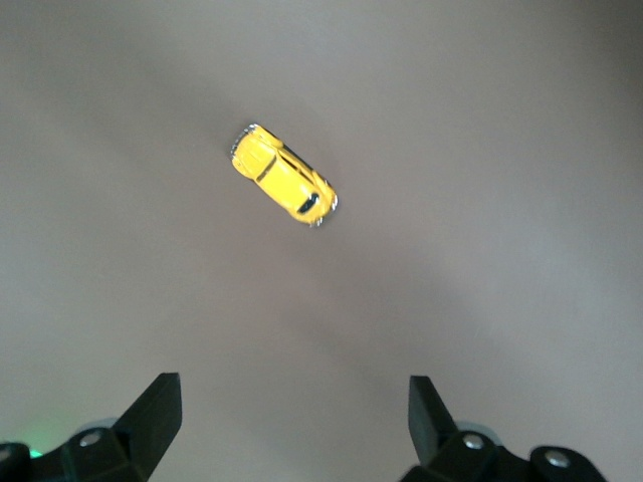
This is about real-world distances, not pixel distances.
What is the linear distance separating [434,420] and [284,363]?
34.1cm

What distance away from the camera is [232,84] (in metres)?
0.360

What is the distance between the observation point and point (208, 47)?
1.153ft

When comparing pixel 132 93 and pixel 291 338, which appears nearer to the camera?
pixel 132 93

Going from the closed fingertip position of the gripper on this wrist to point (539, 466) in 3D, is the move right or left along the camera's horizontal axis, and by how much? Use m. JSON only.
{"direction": "right", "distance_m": 0.063}

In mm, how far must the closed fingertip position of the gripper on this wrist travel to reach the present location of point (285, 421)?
334

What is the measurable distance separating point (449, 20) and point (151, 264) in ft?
1.224

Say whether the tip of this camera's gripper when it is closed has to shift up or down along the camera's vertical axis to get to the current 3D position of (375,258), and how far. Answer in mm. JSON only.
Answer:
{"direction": "up", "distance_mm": 43}

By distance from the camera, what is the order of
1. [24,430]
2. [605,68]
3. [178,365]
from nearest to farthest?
[605,68]
[178,365]
[24,430]

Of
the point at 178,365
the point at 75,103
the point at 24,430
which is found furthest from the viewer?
the point at 24,430

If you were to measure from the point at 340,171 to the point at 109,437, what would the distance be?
0.304 metres

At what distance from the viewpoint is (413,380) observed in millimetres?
139

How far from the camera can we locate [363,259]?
1.307 feet

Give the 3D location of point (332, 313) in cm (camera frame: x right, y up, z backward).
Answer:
(0.9, -7.6, -41.7)

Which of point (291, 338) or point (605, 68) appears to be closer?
point (605, 68)

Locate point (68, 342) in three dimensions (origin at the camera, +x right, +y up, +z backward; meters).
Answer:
(-0.298, -0.117, -0.450)

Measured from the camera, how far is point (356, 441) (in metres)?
0.460

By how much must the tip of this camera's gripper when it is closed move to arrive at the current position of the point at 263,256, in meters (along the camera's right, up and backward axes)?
(-0.052, 0.045, -0.241)

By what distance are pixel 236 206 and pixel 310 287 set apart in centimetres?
11.4

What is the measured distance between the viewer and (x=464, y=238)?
1.263ft

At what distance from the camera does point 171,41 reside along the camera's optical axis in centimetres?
35.2

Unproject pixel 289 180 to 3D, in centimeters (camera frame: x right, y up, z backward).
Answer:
(-3.0, 5.5, -34.4)

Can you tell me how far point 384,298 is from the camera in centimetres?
40.9

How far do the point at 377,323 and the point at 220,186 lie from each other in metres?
0.217

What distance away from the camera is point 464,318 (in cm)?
40.9

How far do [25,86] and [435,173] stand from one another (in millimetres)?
402

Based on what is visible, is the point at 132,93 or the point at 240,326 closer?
the point at 132,93
